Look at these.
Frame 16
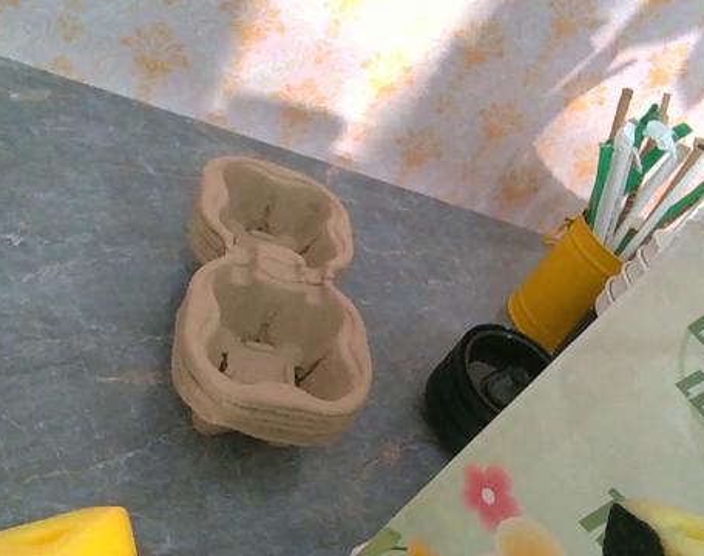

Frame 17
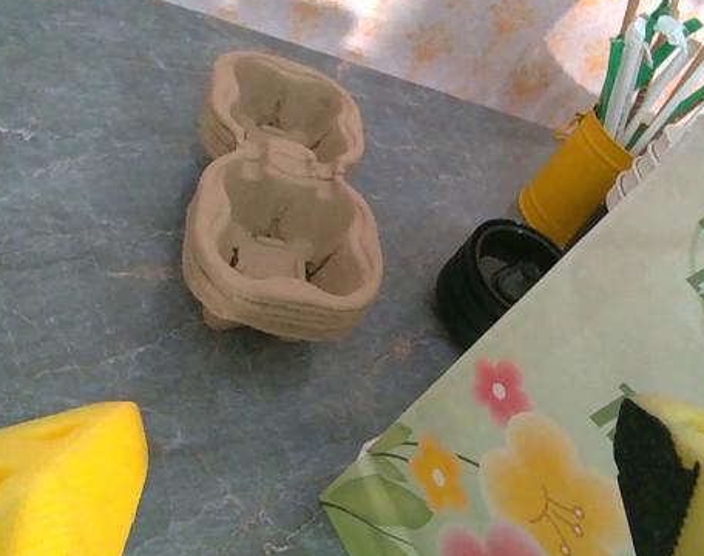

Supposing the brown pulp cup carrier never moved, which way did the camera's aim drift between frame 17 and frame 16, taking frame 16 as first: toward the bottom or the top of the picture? the bottom
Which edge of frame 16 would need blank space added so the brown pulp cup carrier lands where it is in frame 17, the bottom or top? bottom
